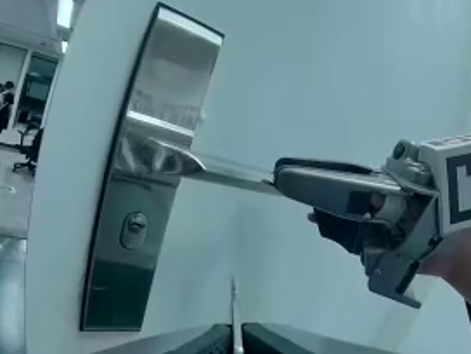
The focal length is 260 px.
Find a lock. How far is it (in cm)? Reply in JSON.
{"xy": [135, 228], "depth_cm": 23.8}
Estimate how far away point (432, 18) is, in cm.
41.1
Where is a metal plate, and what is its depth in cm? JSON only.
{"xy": [168, 68], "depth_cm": 21.1}
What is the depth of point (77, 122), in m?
0.19
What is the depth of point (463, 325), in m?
0.55
